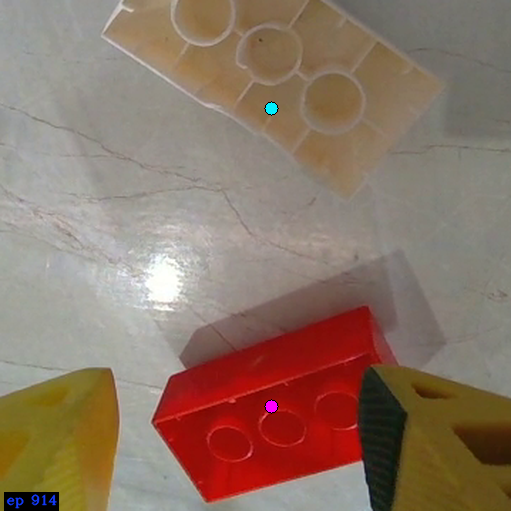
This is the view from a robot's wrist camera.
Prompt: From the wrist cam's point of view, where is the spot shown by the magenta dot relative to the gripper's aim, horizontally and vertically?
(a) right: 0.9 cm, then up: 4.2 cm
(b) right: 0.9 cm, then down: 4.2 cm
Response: b

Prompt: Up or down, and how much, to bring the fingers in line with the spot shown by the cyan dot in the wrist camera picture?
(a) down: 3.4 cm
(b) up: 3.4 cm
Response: b

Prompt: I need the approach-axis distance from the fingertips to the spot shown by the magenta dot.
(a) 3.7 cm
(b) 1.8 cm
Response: a

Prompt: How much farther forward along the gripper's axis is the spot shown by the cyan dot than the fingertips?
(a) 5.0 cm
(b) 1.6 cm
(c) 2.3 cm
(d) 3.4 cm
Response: a

